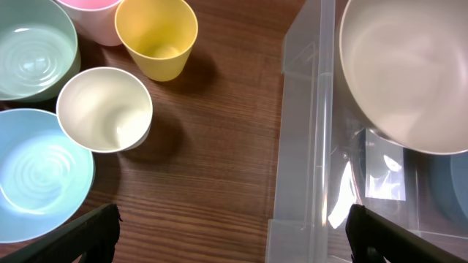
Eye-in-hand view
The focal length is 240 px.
Which direction along each gripper axis, and how far, to get the fingertips on the yellow cup seen at x=156, y=24?
1) 3.6 inches right, 2.5 inches up and 9.1 inches forward
2) 3.6 inches left, 2.5 inches down and 9.1 inches forward
3) 3.6 inches right, 2.5 inches down and 9.1 inches forward
4) 3.6 inches left, 2.5 inches up and 9.1 inches forward
Answer:
4
Which direction along each gripper axis, and how far, to get the fingertips on the green cup seen at x=39, y=52?
1) 8.9 inches left, 1.4 inches up and 8.5 inches forward
2) 8.9 inches left, 1.4 inches down and 8.5 inches forward
3) 8.9 inches right, 1.4 inches down and 8.5 inches forward
4) 8.9 inches right, 1.4 inches up and 8.5 inches forward
Answer:
1
Which direction along each gripper axis, and how far, to get the fingertips on the white-pink cup seen at x=91, y=13?
1) 5.3 inches right, 3.0 inches down and 7.0 inches forward
2) 5.3 inches left, 3.0 inches down and 7.0 inches forward
3) 5.3 inches left, 3.0 inches up and 7.0 inches forward
4) 5.3 inches right, 3.0 inches up and 7.0 inches forward
Answer:
3
Identify whether the container seen at x=344, y=168 is left or right of the gripper in the image.
1) left
2) right
Answer:
2
In this wrist-cam shot, is the light blue cup seen at x=46, y=164 on the left or the right side of the fingers?
1) left
2) right
Answer:
1
tcp to the container seen at x=344, y=168 along the approach axis, how far
1) 4.1 inches
2) 17.5 inches
3) 36.1 inches
4) 8.5 inches
Answer:
4
